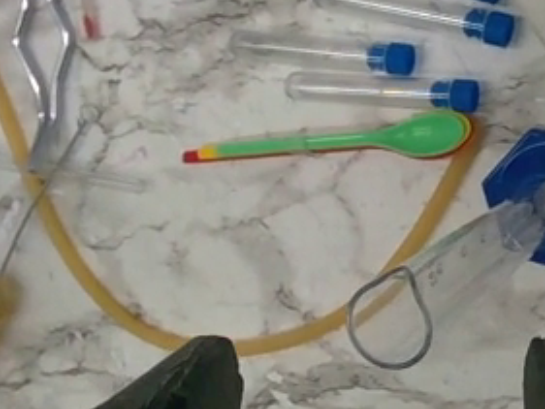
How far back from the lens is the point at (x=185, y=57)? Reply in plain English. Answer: The point at (x=185, y=57) sits 39.6 cm from the camera.
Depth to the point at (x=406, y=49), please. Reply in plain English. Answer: The range from the camera to the point at (x=406, y=49) is 33.4 cm.
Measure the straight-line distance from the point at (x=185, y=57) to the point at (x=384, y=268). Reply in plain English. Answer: The vector from the point at (x=185, y=57) to the point at (x=384, y=268) has a length of 13.3 cm.
